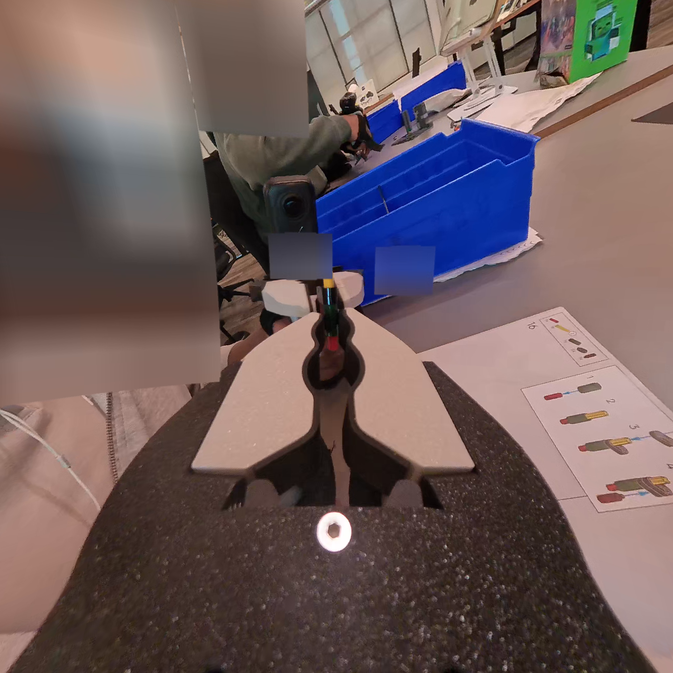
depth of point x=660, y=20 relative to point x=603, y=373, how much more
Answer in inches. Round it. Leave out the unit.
99
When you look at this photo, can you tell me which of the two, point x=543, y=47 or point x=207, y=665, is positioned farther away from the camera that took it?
point x=543, y=47
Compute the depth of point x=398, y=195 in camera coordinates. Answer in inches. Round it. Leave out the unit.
18
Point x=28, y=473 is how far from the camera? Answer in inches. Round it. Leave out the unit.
8
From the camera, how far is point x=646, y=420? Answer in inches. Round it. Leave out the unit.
6
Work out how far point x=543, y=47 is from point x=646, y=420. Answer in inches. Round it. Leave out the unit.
36
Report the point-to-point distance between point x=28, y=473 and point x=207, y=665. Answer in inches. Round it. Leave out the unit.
11
